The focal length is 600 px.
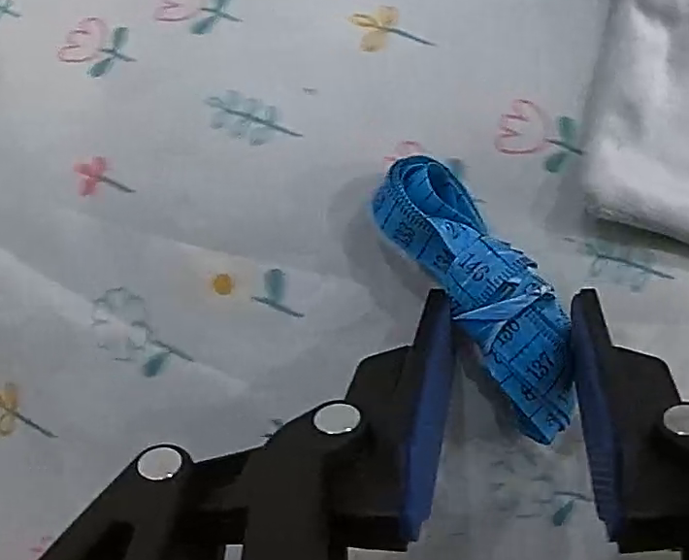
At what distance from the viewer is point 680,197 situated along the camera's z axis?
12.8 cm

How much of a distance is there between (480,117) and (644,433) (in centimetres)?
8.8

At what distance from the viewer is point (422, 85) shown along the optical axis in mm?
139

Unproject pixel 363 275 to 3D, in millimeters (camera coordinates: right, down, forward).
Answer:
(4, -1, 133)

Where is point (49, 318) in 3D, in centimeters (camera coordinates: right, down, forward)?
(-7.3, 1.3, 13.5)

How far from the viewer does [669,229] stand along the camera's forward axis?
0.413ft

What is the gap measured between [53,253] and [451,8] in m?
0.120

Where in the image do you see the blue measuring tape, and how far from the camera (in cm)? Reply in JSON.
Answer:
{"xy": [479, 285], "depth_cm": 11.4}

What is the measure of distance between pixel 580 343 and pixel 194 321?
8.2cm

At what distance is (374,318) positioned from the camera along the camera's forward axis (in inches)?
5.20

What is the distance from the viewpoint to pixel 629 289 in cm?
13.0

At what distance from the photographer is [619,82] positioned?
5.30 inches

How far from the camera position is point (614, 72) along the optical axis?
0.445 ft

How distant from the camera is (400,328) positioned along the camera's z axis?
0.431 ft

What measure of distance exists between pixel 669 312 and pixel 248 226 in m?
0.101

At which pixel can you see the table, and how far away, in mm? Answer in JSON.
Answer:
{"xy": [22, 4], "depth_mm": 148}
